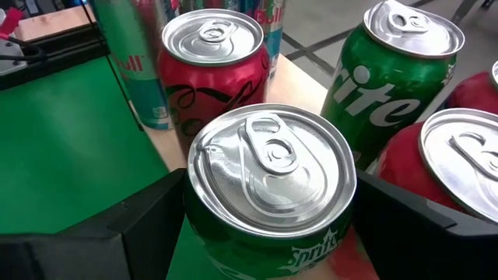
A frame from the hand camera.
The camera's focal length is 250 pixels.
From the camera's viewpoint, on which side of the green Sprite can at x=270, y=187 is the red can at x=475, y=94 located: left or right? Right
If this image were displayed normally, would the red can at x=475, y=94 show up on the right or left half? Right
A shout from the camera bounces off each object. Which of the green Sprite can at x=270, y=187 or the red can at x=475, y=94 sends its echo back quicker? The green Sprite can
